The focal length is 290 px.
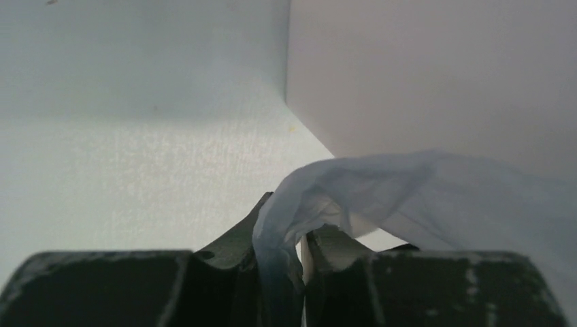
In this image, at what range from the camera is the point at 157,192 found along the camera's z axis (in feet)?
0.570

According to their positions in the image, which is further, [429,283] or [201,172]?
[201,172]

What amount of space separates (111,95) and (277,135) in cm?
9.9

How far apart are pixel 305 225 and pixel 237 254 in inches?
1.40

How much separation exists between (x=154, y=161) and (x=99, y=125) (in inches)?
1.29

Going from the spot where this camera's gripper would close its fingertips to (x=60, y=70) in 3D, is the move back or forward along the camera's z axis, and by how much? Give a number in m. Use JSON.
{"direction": "back", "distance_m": 0.026}

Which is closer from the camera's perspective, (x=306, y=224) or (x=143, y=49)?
(x=306, y=224)

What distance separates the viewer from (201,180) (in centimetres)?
18.6

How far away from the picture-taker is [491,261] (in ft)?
0.108

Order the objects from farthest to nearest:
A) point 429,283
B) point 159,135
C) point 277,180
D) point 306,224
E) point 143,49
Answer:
1. point 277,180
2. point 159,135
3. point 143,49
4. point 306,224
5. point 429,283

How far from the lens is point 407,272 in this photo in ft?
0.106

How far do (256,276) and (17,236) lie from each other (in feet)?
0.499

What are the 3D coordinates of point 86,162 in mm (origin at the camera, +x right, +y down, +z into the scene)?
(-102, -1, 146)

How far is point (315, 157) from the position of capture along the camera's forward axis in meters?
0.229

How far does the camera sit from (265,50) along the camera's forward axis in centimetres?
16.6

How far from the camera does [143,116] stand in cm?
14.9

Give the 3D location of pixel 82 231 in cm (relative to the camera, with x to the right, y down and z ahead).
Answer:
(-11.6, 3.8, 16.2)

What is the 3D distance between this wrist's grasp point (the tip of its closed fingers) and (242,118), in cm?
6.2

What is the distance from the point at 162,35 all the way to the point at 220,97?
0.140 feet

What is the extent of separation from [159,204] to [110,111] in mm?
63

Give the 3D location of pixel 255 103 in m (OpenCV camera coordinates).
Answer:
(-0.021, -0.037, 0.179)

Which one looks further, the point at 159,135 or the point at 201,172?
the point at 201,172

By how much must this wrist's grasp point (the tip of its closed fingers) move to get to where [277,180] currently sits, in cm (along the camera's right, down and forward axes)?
(-0.8, -0.6, 7.1)

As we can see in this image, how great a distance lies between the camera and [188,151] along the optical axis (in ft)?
0.563

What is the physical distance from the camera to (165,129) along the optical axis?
158 millimetres

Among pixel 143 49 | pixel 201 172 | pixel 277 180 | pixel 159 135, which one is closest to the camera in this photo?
pixel 143 49

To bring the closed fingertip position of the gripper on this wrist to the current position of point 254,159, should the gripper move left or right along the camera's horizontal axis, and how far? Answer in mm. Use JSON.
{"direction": "left", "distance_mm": 23}
